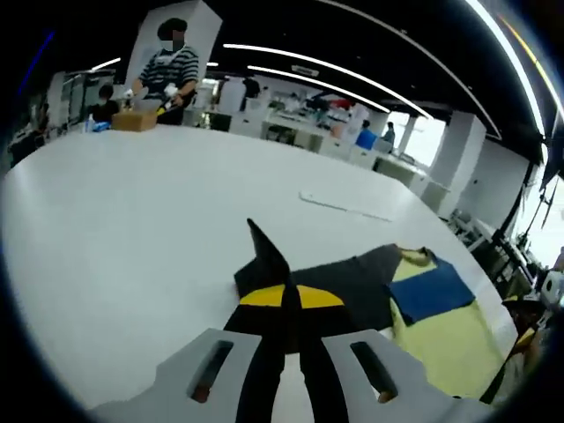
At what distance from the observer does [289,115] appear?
198.20 inches

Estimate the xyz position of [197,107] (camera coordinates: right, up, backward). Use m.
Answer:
(-1.193, 1.300, -1.959)

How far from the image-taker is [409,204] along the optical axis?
72.3 centimetres

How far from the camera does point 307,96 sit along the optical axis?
222.68 inches

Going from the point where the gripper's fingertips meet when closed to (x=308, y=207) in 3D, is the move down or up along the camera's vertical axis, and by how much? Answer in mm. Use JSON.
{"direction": "up", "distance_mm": 50}

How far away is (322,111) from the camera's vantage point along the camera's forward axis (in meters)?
5.38

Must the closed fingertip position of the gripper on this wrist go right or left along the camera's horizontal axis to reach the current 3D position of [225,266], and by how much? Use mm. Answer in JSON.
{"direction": "left", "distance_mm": 86}

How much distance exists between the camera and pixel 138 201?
0.29 meters

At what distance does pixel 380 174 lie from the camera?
1038mm

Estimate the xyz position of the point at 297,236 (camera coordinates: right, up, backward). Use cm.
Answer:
(1.4, -5.3, -34.0)

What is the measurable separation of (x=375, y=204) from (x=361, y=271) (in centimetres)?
36.3

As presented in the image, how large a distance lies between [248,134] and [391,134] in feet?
11.34

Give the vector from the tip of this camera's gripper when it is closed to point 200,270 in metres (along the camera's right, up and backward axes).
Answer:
(-0.116, -0.033, -0.094)

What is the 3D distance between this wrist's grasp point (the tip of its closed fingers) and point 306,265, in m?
0.16

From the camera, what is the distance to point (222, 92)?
6.178ft

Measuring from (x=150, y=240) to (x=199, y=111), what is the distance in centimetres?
237.3

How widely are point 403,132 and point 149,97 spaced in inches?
254.30

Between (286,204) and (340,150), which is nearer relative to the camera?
(286,204)

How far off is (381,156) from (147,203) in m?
2.75

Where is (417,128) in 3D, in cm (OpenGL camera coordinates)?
(399.3, 248.4, -448.3)

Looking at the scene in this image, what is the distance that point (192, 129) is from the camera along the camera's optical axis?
890 millimetres

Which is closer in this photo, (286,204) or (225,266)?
(225,266)

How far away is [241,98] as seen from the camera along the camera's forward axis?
1977 mm

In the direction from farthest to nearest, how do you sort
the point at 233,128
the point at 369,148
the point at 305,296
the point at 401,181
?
the point at 401,181, the point at 369,148, the point at 233,128, the point at 305,296

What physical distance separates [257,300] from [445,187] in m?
4.38

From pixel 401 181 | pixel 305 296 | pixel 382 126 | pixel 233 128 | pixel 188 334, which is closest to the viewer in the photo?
pixel 305 296

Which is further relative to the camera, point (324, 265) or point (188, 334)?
point (324, 265)
